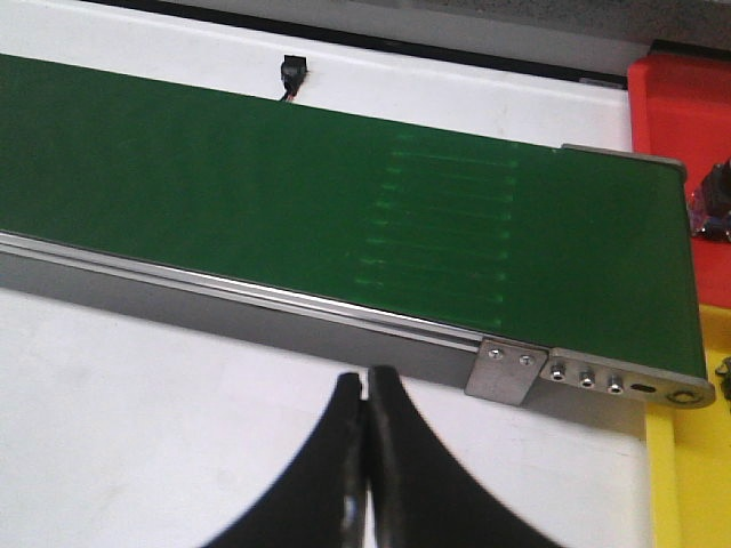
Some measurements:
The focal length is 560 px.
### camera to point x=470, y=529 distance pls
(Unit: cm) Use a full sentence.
The camera sees point x=470, y=529 at a depth of 6.2cm.

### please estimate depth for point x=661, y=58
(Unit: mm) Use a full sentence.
From where the picture was taken, point x=661, y=58 is about 484mm away.

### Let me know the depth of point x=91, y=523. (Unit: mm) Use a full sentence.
In this image, the depth of point x=91, y=523 is roughly 300mm.

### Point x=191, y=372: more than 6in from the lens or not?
yes

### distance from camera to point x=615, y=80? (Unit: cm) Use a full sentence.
Point x=615, y=80 appears at a camera distance of 51.9cm.

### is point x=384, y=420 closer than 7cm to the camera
no

